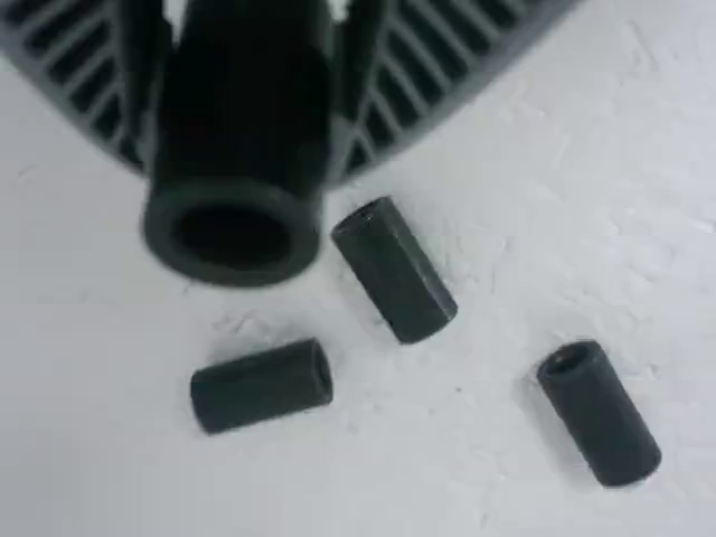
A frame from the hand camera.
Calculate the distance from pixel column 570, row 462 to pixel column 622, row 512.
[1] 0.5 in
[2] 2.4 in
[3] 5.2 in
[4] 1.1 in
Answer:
4
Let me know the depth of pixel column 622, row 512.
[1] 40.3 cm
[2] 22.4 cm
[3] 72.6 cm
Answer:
2
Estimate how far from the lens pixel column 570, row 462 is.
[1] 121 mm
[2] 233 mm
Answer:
2
